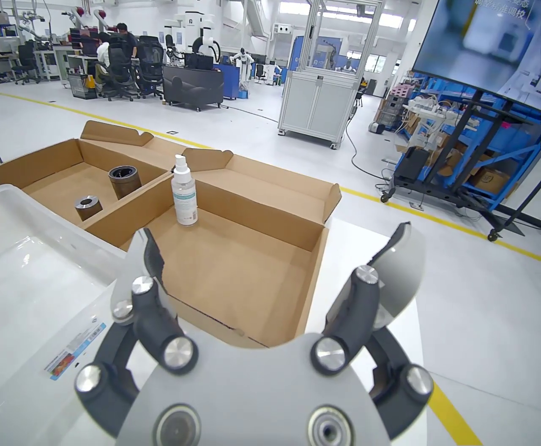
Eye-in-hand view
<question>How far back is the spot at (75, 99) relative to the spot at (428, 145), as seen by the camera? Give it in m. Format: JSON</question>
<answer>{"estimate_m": 1.77}</answer>
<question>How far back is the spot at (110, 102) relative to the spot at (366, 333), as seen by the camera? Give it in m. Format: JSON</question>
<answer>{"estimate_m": 3.54}</answer>
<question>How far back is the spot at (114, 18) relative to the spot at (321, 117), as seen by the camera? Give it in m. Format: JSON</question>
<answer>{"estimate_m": 2.45}</answer>
